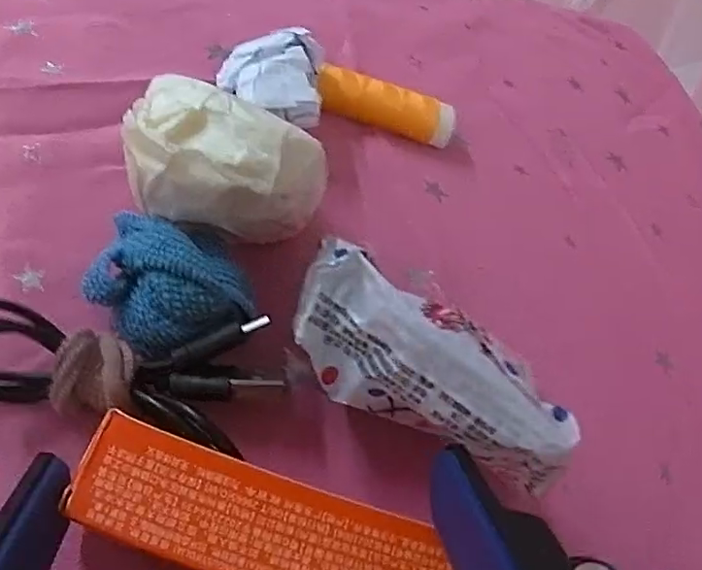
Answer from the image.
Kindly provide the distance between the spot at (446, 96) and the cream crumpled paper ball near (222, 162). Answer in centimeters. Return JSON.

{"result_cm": 14.1}

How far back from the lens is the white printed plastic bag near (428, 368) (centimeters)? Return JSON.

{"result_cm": 11.9}

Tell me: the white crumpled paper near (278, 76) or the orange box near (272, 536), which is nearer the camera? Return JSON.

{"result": "orange box"}

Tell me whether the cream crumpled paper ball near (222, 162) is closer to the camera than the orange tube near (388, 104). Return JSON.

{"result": true}

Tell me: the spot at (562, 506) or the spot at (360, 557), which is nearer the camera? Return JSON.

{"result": "spot at (360, 557)"}

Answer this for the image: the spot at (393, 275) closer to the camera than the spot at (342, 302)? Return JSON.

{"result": false}

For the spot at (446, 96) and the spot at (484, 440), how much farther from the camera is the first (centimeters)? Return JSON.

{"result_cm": 10.9}

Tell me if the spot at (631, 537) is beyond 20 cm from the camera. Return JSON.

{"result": false}

